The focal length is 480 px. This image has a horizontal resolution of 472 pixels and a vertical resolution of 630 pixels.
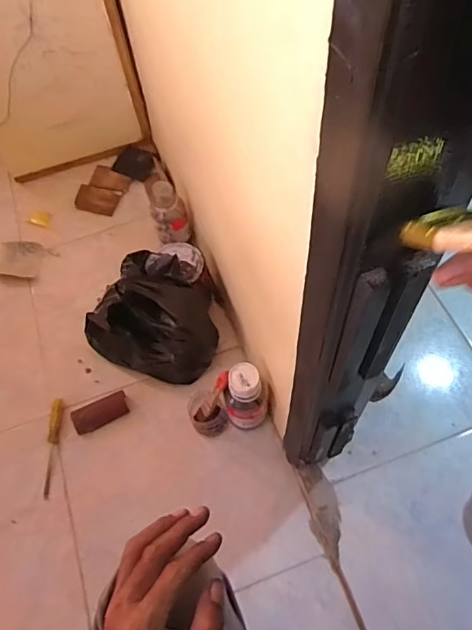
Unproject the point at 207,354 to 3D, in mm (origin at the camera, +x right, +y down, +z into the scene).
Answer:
(-52, 73, 894)

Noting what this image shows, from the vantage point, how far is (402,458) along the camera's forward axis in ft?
2.701

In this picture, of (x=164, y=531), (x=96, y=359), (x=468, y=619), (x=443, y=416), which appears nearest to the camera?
(x=164, y=531)

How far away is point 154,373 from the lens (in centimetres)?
91.5

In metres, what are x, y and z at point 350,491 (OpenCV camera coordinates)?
(0.191, 0.295, 0.807)

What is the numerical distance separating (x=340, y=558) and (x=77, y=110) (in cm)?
108.9

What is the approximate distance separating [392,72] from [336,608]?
756 mm

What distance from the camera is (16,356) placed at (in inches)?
39.71

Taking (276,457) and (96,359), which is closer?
(276,457)

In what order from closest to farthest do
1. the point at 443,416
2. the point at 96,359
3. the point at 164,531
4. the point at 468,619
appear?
the point at 164,531 < the point at 468,619 < the point at 443,416 < the point at 96,359

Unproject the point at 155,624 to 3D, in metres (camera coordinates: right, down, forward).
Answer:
(-0.060, 0.233, 0.364)

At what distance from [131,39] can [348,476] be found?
0.982 meters

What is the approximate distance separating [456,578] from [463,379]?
33.1 centimetres

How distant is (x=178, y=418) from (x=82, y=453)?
0.607 ft

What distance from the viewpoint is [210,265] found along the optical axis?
1003 mm

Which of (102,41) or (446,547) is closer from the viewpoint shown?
(446,547)

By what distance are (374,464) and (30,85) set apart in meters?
0.999

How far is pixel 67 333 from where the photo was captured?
1010 mm

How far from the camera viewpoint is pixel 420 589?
2.389 ft

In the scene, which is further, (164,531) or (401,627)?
(401,627)

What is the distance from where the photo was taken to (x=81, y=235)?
1.123 m

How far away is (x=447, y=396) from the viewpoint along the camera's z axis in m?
0.872

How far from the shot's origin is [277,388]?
0.865m
